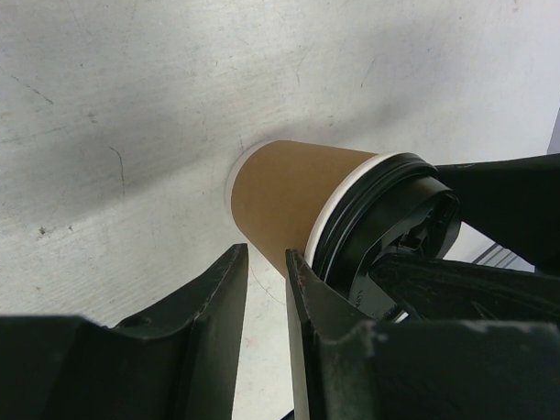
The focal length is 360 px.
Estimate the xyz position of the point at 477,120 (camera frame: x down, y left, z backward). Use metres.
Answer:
(-0.091, -0.201, -0.367)

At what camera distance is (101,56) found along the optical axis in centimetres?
15.4

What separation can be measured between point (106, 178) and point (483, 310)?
0.168 meters

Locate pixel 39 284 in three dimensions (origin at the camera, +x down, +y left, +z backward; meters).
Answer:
(0.036, 0.116, -0.171)

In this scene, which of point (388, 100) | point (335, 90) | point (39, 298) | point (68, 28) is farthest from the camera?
point (388, 100)

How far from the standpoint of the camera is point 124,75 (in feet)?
0.530

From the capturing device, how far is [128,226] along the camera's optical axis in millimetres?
188

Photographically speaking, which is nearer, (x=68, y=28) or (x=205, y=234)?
(x=68, y=28)

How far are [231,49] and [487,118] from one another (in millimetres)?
310

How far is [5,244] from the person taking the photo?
0.513 feet

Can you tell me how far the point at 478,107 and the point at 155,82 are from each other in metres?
0.324

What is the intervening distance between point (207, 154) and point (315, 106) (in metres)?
0.081

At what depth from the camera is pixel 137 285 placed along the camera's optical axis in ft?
0.665

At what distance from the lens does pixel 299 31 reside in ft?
0.681

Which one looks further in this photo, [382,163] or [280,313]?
[280,313]

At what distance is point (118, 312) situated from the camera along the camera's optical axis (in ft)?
0.661

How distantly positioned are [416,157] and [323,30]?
110mm

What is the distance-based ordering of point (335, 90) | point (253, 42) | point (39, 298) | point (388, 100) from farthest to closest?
point (388, 100) > point (335, 90) > point (253, 42) > point (39, 298)

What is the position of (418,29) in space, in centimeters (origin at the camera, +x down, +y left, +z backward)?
(-13.4, -10.3, -26.7)

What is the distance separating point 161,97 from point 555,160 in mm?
186

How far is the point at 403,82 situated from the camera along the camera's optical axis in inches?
10.94

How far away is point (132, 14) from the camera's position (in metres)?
0.155

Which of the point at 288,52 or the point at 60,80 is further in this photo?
the point at 288,52
